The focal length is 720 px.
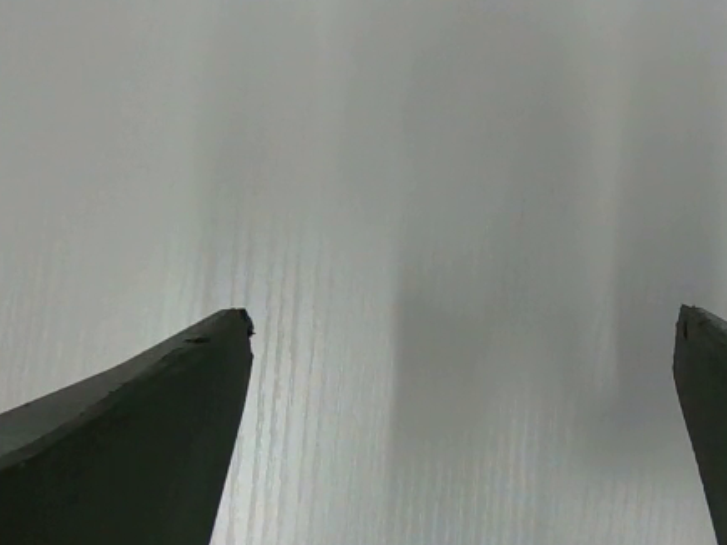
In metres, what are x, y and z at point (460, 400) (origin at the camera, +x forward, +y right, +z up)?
(0.204, 0.028, -0.036)

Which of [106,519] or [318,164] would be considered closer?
[106,519]

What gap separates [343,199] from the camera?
0.213 meters

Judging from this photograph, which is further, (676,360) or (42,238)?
(42,238)

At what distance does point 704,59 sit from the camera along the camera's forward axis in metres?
0.192

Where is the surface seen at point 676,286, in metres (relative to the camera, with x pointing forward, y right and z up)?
(0.192, 0.087, -0.004)

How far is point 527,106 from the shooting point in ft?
0.663

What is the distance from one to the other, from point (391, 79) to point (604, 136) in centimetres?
6.4

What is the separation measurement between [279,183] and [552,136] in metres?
0.081

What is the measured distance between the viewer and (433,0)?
0.209 m

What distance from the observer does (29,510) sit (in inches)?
3.21

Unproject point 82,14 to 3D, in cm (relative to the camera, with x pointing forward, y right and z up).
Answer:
(23.2, -8.5, 8.0)

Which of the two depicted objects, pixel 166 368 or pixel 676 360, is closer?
pixel 166 368

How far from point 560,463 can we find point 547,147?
8.9 centimetres

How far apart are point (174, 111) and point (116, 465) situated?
0.482 ft

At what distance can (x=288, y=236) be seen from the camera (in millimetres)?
216

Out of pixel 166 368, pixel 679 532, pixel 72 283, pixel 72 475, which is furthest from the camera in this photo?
pixel 72 283

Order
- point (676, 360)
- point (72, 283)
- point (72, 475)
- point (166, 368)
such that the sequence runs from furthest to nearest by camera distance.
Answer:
point (72, 283) → point (676, 360) → point (166, 368) → point (72, 475)

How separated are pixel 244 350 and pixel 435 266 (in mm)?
72

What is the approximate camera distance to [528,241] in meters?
0.201

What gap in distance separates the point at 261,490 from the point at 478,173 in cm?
11.0

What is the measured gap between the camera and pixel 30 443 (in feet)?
0.286

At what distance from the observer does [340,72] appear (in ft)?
0.702
